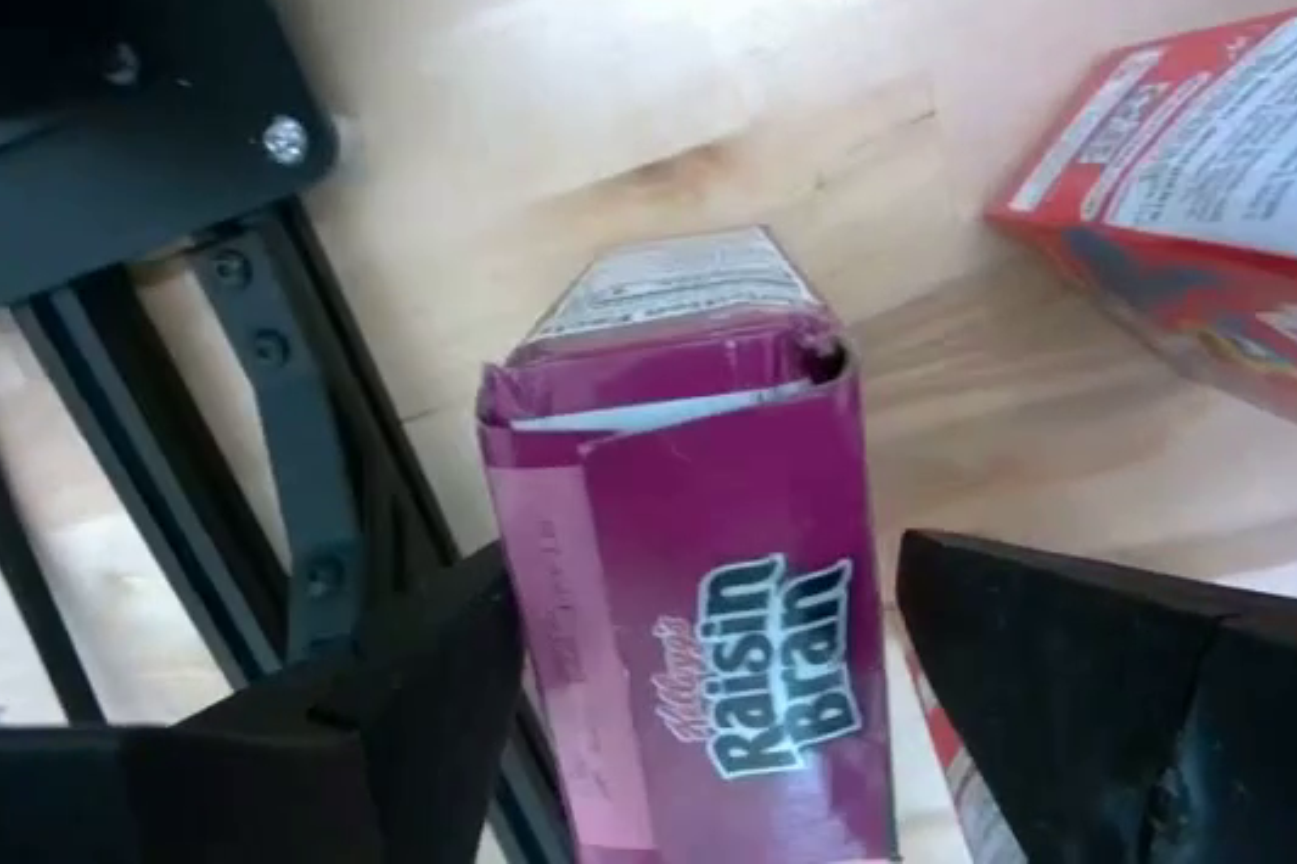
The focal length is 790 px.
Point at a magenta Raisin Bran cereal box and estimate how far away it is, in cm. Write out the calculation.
Location: (697, 595)
Edge pixels: (514, 569), (870, 538)
Span in pixels = √((870 - 514)² + (569 - 538)²) = 357 px
Physical span ≈ 3.7 cm
Distance = focal length × physical span / span in pixels = 790 × 3.7 / 357 = 8.2 cm
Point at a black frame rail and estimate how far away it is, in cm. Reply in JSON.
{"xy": [317, 475], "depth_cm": 16.8}
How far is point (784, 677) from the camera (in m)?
0.083
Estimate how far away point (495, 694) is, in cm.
8.9
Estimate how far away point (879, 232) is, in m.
0.168
